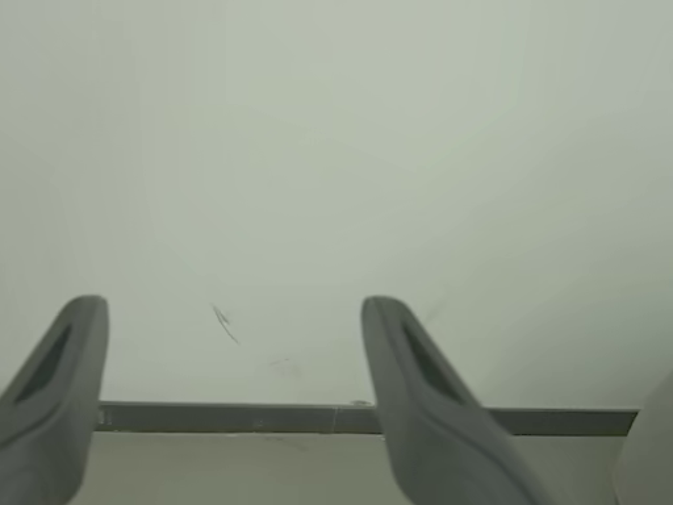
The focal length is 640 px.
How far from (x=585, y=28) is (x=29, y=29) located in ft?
1.929

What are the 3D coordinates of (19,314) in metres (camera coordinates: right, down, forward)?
(-0.396, 0.078, 0.754)

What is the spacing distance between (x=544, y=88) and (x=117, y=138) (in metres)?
0.478

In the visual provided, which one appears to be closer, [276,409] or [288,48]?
[288,48]

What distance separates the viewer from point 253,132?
71.5cm

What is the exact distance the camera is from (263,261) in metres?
0.785

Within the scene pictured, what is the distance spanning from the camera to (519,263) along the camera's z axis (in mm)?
849

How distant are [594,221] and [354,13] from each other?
1.307 feet

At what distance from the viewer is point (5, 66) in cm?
63.6

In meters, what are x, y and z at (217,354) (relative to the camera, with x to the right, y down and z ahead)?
(-0.157, 0.135, 0.831)

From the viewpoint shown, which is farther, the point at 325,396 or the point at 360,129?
the point at 325,396

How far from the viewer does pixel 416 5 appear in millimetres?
689

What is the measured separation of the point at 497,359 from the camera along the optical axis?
2.992 feet

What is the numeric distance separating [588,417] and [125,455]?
0.668m

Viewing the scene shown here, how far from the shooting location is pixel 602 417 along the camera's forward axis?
99.1 centimetres

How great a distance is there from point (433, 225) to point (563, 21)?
26.0 cm

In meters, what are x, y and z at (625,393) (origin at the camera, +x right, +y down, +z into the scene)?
(0.414, 0.206, 0.978)

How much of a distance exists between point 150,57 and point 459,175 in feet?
1.237

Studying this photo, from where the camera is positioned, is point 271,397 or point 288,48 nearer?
point 288,48

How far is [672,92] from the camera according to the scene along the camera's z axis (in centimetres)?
77.8

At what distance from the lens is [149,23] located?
647 mm
